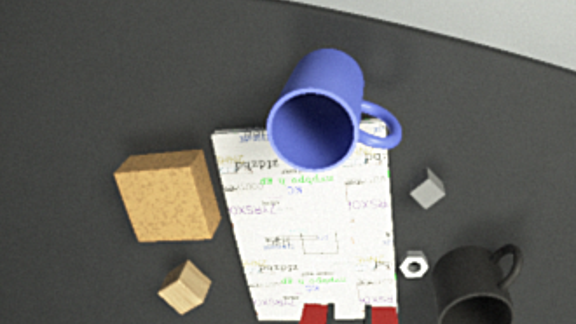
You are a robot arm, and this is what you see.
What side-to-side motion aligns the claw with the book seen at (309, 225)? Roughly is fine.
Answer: The left/right displacement of the book seen at (309, 225) relative to the tool tip is 5 centimetres left.
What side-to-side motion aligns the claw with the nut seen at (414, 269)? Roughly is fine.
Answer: The left/right displacement of the nut seen at (414, 269) relative to the tool tip is 6 centimetres right.
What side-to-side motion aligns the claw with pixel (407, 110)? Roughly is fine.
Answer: The left/right displacement of pixel (407, 110) relative to the tool tip is 4 centimetres right.
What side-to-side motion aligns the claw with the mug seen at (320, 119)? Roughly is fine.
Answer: The left/right displacement of the mug seen at (320, 119) relative to the tool tip is 4 centimetres left.
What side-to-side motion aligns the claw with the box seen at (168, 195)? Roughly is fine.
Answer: The left/right displacement of the box seen at (168, 195) relative to the tool tip is 19 centimetres left.
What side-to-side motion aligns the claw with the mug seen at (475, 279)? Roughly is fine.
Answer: The left/right displacement of the mug seen at (475, 279) relative to the tool tip is 11 centimetres right.
